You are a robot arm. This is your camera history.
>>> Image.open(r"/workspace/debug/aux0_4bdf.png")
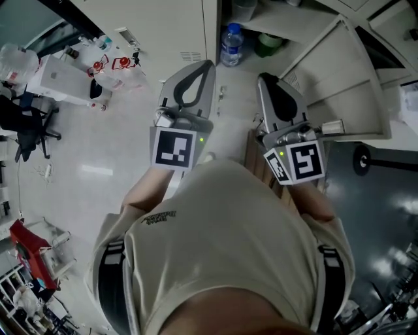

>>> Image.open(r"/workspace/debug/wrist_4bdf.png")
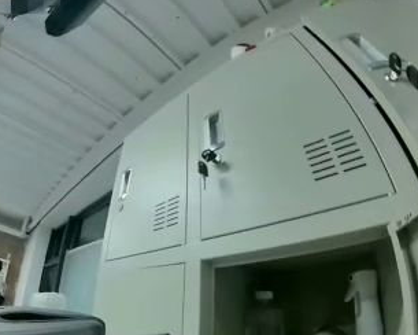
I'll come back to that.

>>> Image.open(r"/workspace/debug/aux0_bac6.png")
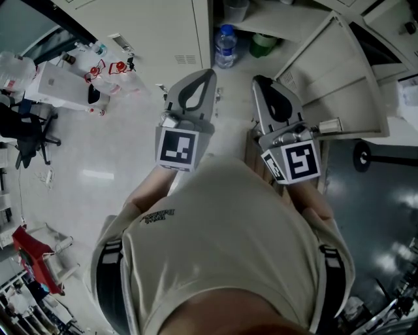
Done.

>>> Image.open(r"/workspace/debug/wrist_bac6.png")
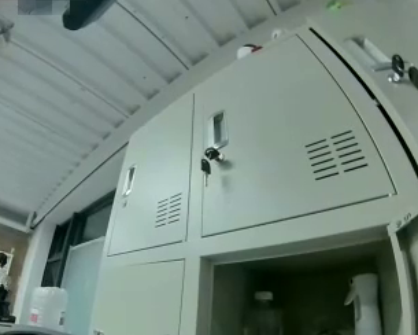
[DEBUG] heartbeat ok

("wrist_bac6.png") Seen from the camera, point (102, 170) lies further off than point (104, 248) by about 1.62 m.
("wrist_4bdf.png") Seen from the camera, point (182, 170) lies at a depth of 0.42 m.
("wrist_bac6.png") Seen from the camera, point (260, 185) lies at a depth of 0.30 m.
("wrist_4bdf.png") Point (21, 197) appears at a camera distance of 2.56 m.
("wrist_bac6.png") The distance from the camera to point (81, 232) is 2.58 m.
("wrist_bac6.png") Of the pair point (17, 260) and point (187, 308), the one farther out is point (17, 260).
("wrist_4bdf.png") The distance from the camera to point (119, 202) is 0.51 m.
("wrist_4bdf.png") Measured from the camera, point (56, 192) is 2.45 m away.
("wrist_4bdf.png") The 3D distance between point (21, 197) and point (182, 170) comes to 3.67 m.
